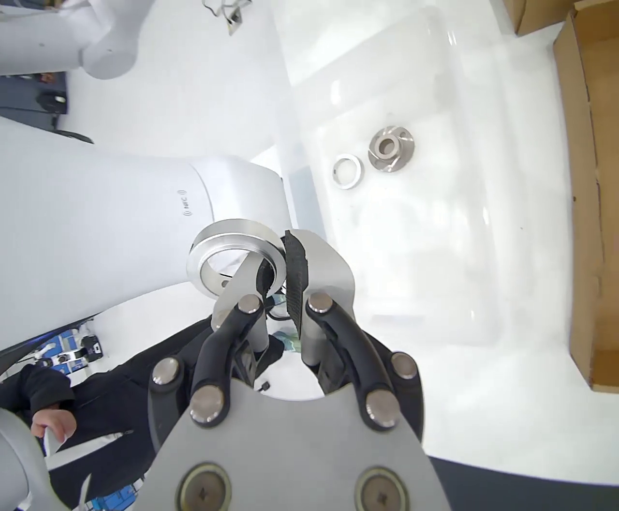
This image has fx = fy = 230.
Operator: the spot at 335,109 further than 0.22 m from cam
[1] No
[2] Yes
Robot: 2
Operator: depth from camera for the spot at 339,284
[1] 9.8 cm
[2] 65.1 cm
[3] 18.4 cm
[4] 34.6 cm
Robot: 1
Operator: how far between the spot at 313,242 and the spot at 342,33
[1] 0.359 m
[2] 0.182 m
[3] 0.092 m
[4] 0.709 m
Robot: 1
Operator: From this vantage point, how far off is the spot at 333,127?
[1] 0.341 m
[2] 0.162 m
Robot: 1
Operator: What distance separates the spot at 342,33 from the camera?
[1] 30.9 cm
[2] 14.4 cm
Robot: 1
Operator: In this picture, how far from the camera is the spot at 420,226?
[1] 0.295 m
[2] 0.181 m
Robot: 1
